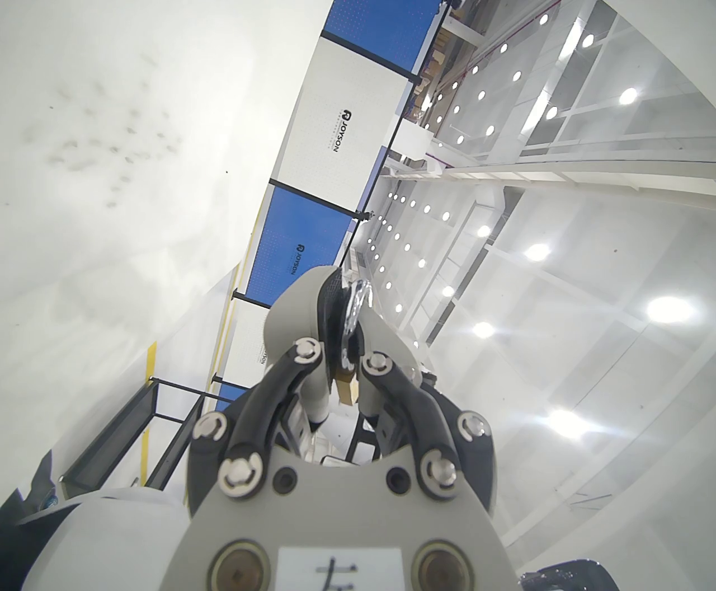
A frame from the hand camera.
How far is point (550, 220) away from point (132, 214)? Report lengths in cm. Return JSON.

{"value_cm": 609}

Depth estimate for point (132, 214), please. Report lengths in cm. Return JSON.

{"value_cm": 19}

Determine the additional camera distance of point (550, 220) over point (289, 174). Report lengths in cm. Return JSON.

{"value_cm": 190}

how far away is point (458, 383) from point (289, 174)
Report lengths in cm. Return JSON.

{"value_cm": 524}

